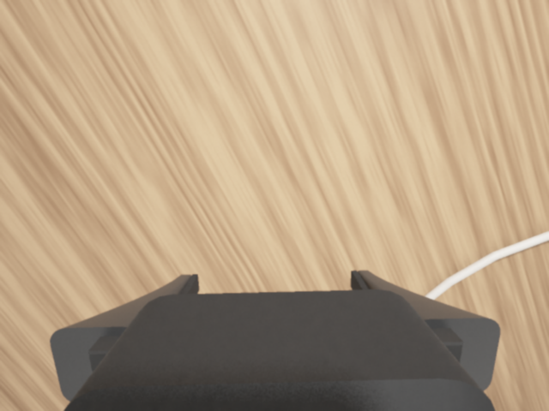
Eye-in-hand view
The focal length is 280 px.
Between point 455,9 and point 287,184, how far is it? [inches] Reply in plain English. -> Around 5.5 inches.
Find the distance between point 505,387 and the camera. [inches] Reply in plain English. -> Somewhere near 9.2 inches.
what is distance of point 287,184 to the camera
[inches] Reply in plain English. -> I'd estimate 7.3 inches.
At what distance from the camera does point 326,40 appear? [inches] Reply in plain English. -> 6.5 inches, roughly.
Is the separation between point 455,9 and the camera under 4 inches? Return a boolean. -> False
